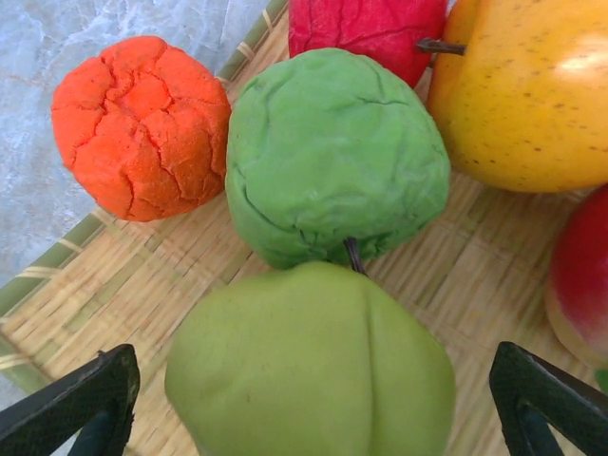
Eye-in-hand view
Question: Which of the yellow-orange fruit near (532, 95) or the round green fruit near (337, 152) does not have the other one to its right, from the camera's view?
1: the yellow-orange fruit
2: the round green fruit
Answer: 1

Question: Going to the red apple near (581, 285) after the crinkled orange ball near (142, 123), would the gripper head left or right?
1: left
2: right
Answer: 2

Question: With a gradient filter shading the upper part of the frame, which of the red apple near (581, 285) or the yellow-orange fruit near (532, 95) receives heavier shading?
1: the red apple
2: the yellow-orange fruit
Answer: 2

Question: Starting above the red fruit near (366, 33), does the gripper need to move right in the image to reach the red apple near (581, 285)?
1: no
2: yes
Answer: 2

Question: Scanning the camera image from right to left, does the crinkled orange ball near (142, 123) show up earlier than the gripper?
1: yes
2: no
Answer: 2

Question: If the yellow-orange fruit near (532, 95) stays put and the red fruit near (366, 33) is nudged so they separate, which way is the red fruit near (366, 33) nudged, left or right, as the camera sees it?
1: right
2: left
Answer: 2

